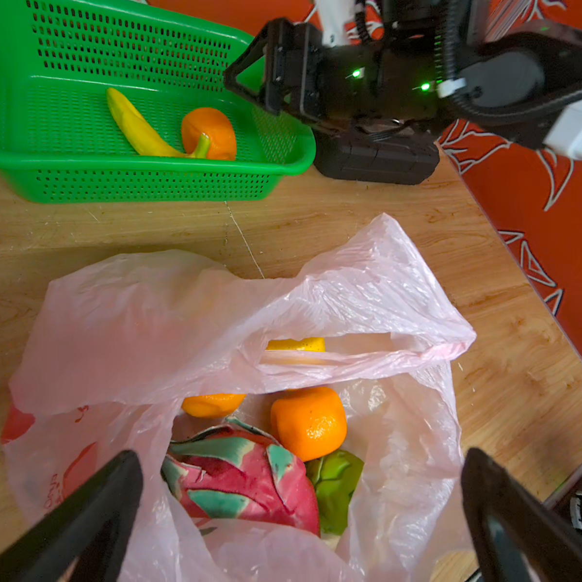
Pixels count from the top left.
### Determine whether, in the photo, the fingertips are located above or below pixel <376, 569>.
Above.

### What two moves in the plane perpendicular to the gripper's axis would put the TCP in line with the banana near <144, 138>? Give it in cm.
Left 19.1 centimetres; up 5.3 centimetres.

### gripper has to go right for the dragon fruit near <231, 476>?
Nope.

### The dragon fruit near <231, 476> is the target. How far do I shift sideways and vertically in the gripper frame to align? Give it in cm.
Left 4.8 centimetres; down 14.3 centimetres.

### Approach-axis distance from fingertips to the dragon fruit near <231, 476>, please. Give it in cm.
Roughly 9.5 centimetres.

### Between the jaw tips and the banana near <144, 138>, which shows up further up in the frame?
The banana near <144, 138>.

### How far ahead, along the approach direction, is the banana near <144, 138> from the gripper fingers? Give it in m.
Roughly 0.385 metres.

